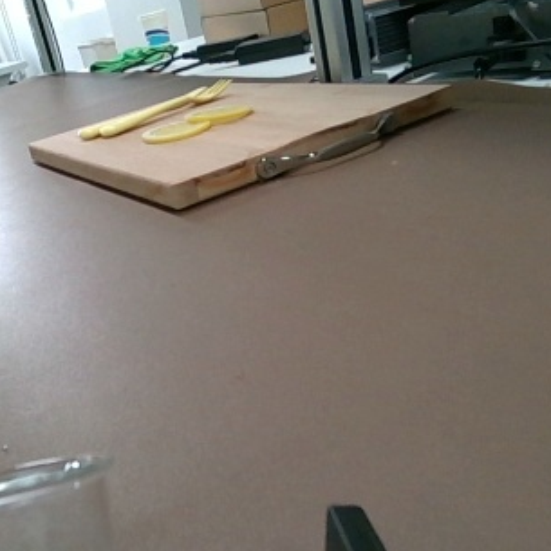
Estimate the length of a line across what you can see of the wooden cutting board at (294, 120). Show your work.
Actual span ≈ 26.7 cm
Edge pixels: (89, 180), (418, 84)
Span in pixels = √((418 - 89)² + (180 - 84)²) = 343 px
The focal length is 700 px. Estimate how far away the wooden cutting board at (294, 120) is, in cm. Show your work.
Depth = focal length × actual span / span in pixels = 700 × 26.7 / 343 = 54.5 cm
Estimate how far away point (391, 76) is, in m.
0.669
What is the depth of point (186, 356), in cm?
26.7
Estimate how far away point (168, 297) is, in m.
0.322
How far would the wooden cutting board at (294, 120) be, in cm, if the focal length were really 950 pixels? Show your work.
Depth = focal length × actual span / span in pixels = 950 × 26.7 / 343 = 74.0 cm
